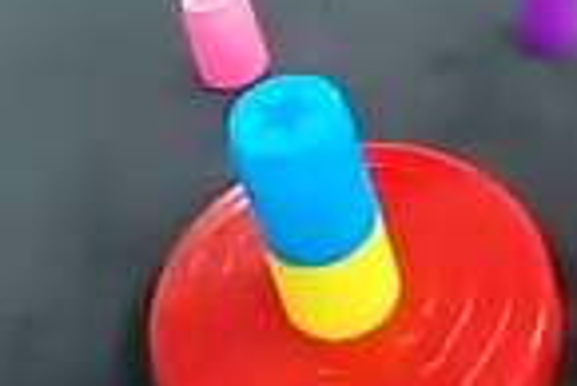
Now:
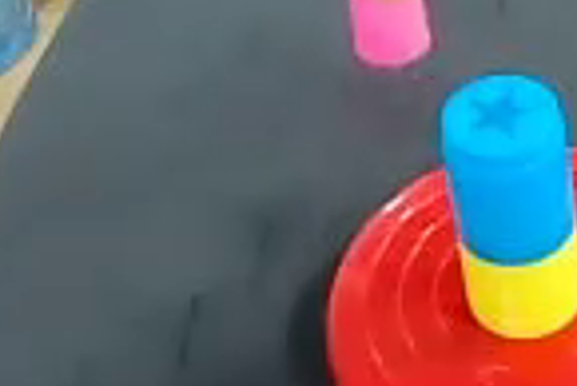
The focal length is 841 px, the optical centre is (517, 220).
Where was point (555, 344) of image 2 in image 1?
[369, 343]
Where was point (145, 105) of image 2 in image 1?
out of view
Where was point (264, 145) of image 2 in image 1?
[93, 159]
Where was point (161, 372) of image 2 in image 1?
out of view
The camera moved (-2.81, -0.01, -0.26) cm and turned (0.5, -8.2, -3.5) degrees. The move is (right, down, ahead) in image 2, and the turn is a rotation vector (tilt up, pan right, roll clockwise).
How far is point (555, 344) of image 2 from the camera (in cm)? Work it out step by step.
Match in image 1: (369, 343)
Lens distortion: small
Without the rotation = (369, 343) rotated by (-0.5, 8.2, 3.5) degrees = (483, 343)
Parallax in x = 483 - 555 = -72 px
Pixels from centre = 483 - 517 = -34 px
Depth = (focal length * move right - pixels from centre * move ahead) / parallax = (841 * (-2.81) - (-34) * (-0.26)) / (-72) = (-2363.21 - 8.84) / (-72) = -2372.05 / (-72) = 32.9 cm
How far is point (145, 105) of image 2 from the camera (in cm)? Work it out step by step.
Match in image 1: out of view, so can't triangulate
Depth by eye ~ 49.0 cm
